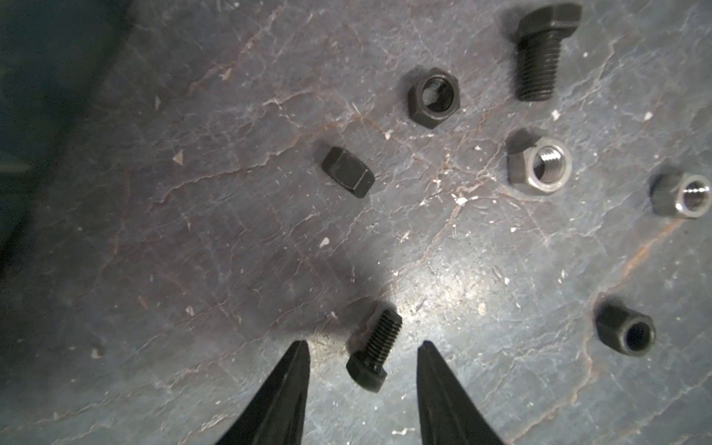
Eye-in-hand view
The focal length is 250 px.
> From the camera's view, is it untrue that the silver nut at (540, 167) is not to the left of the thinner screw at (364, 366)?
no
> From the camera's view, which side of the thinner screw at (364, 366) should you push, right or left, to slide it toward the silver nut at (540, 167)?
left
> Rejecting the object shown lower in the frame, which of the thinner screw at (364, 366) or the silver nut at (540, 167) would be chosen?
the silver nut
